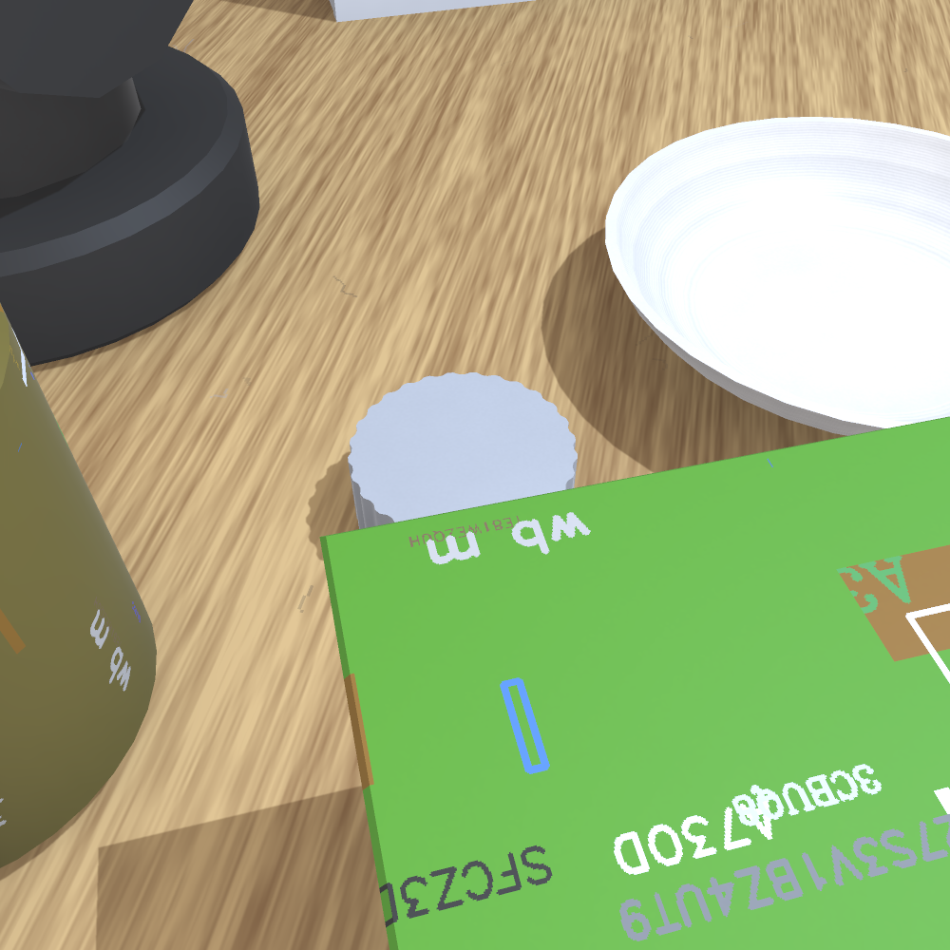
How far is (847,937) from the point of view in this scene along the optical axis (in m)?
0.084

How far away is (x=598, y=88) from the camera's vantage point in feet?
1.174

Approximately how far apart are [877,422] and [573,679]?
0.123 m

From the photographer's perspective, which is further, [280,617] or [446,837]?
[280,617]

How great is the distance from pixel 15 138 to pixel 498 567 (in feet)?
0.642

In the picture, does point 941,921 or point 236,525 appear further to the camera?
point 236,525

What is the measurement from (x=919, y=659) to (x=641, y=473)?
0.122 meters

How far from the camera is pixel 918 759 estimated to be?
0.312ft

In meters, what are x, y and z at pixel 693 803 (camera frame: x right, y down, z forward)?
(0.022, 0.033, 0.092)

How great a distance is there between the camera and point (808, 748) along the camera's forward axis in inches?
3.78

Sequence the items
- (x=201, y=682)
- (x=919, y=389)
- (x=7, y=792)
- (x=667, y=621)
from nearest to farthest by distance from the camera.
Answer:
1. (x=667, y=621)
2. (x=7, y=792)
3. (x=201, y=682)
4. (x=919, y=389)

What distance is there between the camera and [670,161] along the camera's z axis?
0.269m

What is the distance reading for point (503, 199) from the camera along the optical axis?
0.305 meters

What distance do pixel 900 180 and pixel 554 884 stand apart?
0.858ft

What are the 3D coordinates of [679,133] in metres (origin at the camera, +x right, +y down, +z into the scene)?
(0.074, -0.124, 0.334)

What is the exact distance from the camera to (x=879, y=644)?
0.104 metres

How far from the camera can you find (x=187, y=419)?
0.236 metres
